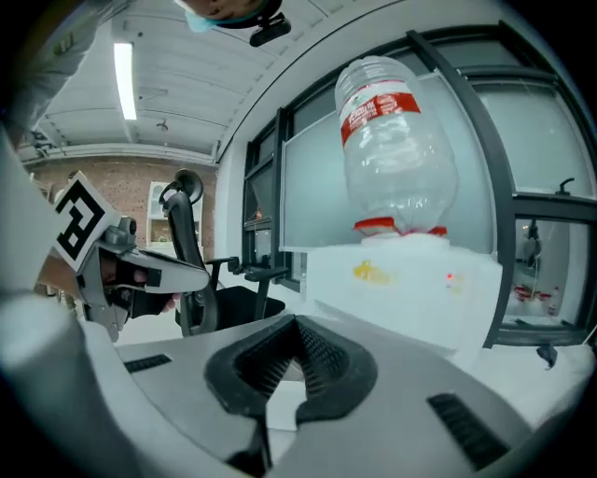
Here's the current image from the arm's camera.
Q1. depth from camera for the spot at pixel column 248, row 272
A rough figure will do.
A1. 185 cm

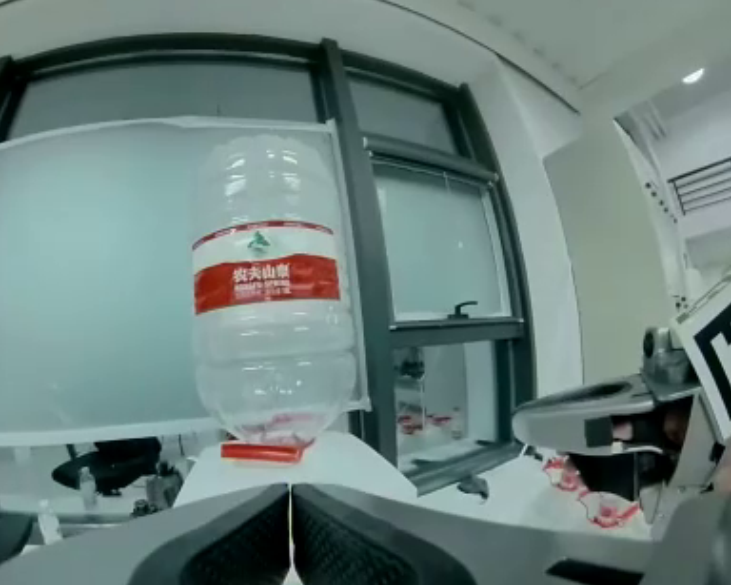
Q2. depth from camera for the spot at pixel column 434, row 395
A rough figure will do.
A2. 155 cm

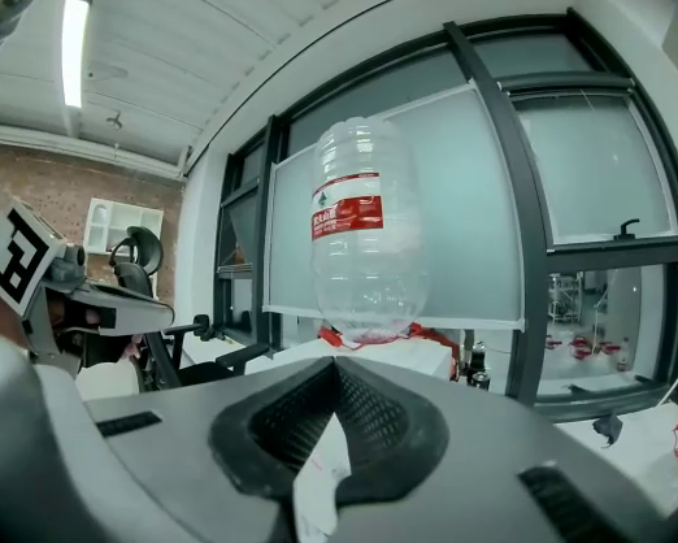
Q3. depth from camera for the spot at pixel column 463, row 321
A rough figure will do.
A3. 75 cm

